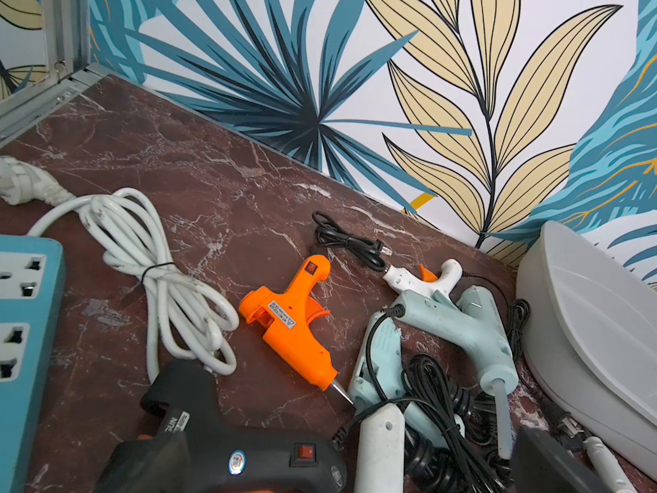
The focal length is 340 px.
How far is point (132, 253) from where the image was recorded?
0.917 feet

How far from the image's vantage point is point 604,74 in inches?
16.95

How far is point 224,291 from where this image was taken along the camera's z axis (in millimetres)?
326

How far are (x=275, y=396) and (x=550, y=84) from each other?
493 mm

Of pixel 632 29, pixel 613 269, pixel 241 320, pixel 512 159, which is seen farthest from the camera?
pixel 613 269

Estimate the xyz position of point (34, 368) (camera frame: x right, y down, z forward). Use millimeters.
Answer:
(-167, 65, 207)

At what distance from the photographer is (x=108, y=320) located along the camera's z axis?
0.268m

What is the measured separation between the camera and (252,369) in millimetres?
291

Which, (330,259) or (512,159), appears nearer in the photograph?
(330,259)

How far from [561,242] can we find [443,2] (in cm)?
41.7

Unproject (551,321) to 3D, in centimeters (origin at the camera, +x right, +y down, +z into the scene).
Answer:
(27.4, 8.7, 40.5)

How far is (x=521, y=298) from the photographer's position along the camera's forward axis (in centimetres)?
46.7

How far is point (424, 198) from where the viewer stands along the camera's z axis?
0.571m

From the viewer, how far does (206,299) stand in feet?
0.956

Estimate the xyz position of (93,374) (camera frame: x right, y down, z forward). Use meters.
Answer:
(-0.158, 0.081, 0.243)

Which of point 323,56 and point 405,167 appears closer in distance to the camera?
point 323,56

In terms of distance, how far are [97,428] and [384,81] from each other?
0.451 meters

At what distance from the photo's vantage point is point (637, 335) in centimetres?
60.9

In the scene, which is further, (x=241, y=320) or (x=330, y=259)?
(x=330, y=259)

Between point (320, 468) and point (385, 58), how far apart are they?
0.432m

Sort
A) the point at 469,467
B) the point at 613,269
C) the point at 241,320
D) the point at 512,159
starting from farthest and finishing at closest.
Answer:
1. the point at 613,269
2. the point at 512,159
3. the point at 241,320
4. the point at 469,467

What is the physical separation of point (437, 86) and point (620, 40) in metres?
0.224

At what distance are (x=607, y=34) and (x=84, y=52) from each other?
65.9 cm
